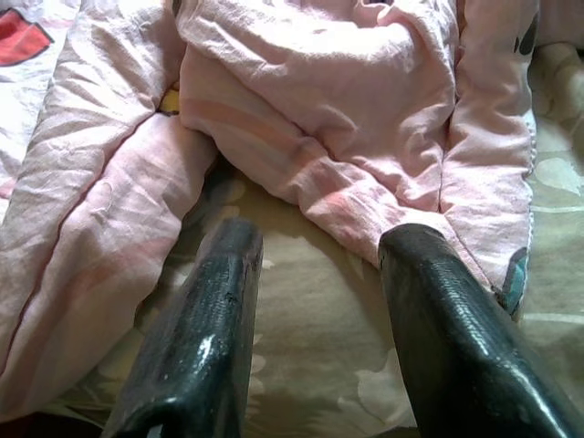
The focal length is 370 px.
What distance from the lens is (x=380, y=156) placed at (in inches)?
9.03

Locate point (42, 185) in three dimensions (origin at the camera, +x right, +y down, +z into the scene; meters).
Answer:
(-0.133, -0.018, 0.197)

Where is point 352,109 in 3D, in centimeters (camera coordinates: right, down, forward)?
(3.8, -6.6, 22.2)

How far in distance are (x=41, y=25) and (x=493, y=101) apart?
0.409m

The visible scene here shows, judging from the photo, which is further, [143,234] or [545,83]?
[545,83]

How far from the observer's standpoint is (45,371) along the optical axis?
0.645 ft

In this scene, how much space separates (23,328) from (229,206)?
126 mm

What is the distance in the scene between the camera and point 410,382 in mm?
83

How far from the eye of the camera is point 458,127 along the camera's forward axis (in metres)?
0.232

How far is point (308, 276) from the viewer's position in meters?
0.216

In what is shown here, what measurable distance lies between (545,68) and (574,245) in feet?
0.474

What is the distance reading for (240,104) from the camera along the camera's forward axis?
0.213 meters

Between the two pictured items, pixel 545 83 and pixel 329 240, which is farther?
pixel 545 83

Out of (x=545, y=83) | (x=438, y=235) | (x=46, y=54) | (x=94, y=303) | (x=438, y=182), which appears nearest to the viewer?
(x=438, y=235)

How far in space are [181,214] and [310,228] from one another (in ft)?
0.257

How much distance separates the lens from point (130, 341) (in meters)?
0.221

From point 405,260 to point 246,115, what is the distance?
160 mm

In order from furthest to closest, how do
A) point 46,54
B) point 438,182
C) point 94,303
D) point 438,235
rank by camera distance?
point 46,54, point 438,182, point 94,303, point 438,235

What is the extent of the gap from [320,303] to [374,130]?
0.365 feet

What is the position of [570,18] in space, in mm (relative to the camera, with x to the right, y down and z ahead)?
(207, -147, 266)

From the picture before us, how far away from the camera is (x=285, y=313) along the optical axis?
0.702ft

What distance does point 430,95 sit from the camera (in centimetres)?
23.0
